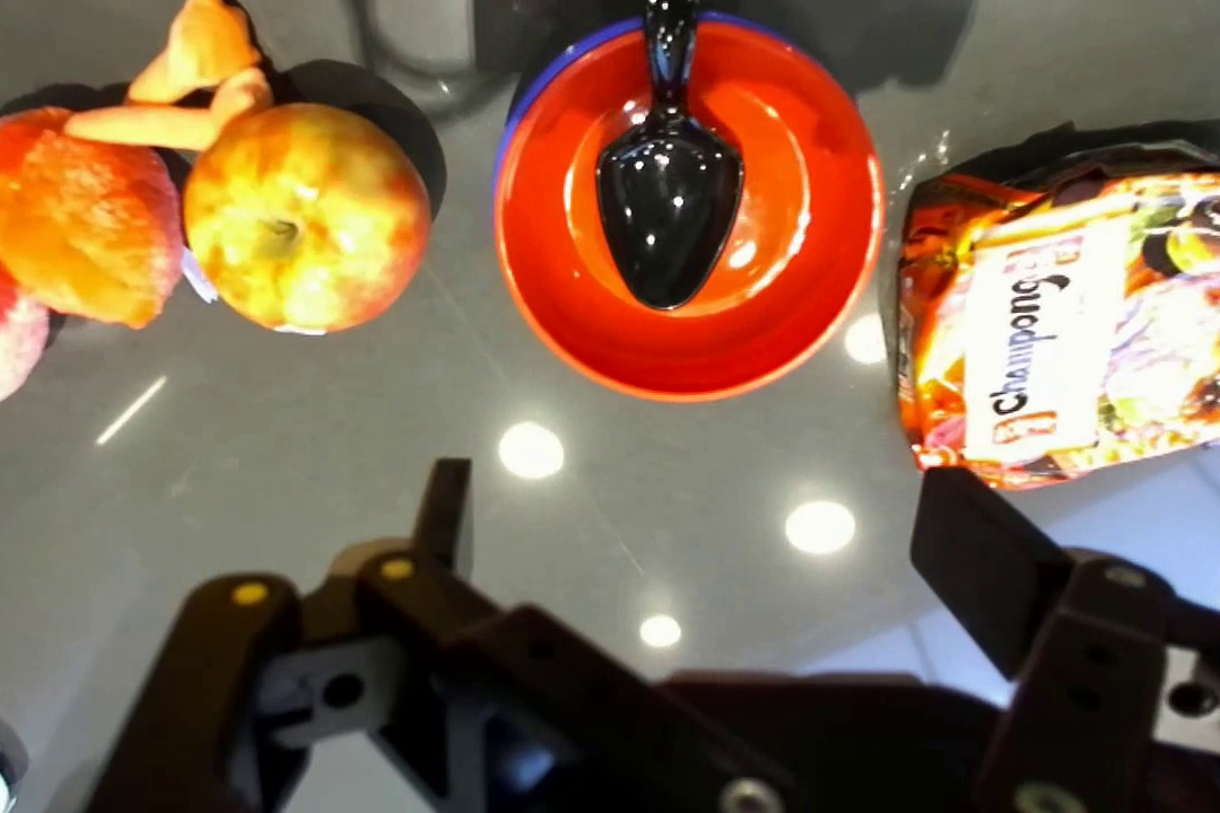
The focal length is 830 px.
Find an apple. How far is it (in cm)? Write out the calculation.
Pixel: (308, 220)
Edge pixels: (230, 306), (383, 131)
Apparent size = √((383 - 230)² + (306 - 131)²) = 232 px
Physical size ≈ 8.6 cm
Distance from the camera = focal length · physical size / apparent size = 830 · 8.6 / 232 = 30.8 cm
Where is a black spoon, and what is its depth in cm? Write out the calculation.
Pixel: (670, 215)
Edge pixels: (600, 155), (739, 155)
Apparent size = 739 - 600 = 139 px
Physical size ≈ 5.2 cm
Distance from the camera = focal length · physical size / apparent size = 830 · 5.2 / 139 = 31.1 cm
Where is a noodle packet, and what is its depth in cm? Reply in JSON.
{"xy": [1112, 326], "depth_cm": 33.1}
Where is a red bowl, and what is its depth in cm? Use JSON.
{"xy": [693, 356], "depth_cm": 34.4}
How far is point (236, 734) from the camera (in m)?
0.084
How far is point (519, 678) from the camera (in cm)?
8.6
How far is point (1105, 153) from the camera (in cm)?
31.5
